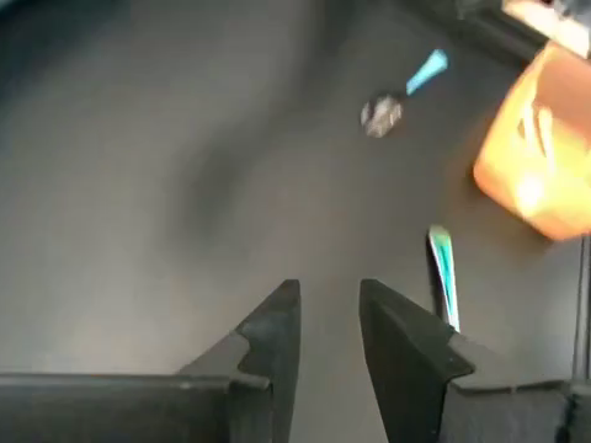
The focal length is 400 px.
camera range to the spot at pixel (99, 229)	273 millimeters
measured depth of the spot at pixel (543, 229)	385 millimeters
the spot at pixel (392, 38) camera range	460 millimeters
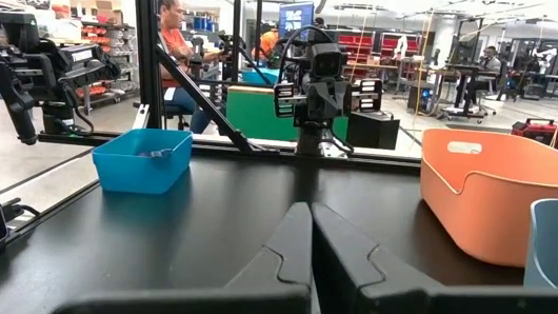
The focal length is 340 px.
camera range to the spot at pixel (208, 175)	656 millimeters
measured depth of the spot at pixel (369, 286)	61 millimeters
the spot at pixel (390, 6) camera range	4514 millimeters
